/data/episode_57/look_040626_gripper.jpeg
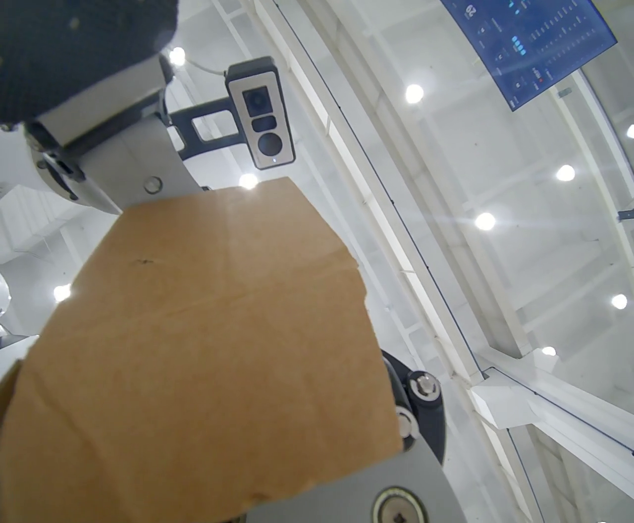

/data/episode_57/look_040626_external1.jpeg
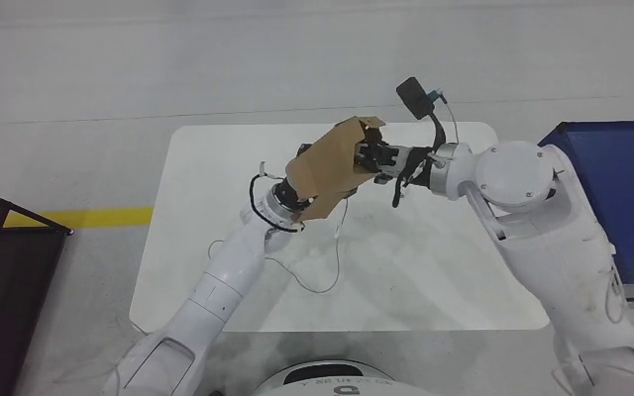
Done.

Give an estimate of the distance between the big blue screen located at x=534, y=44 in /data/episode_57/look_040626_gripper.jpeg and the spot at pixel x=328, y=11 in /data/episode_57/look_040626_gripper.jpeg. roughly 377 cm
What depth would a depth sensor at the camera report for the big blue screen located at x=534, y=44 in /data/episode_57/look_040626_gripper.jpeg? roughly 170 cm
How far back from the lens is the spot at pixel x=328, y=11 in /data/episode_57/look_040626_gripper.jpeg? roughly 388 cm
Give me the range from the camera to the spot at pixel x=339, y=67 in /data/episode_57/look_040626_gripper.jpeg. roughly 424 cm
